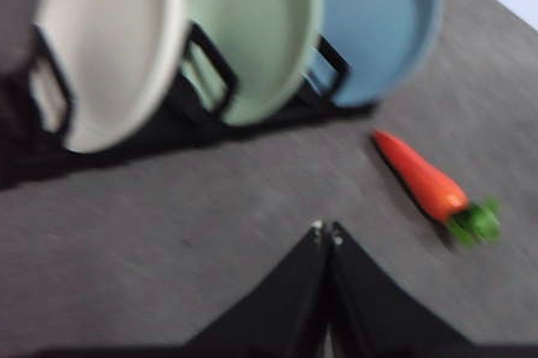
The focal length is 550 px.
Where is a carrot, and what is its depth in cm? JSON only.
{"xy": [472, 223], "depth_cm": 52.9}
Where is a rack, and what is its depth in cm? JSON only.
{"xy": [29, 152], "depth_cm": 43.6}
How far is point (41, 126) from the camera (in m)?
0.457
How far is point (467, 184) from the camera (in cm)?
64.0
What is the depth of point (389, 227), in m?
0.539
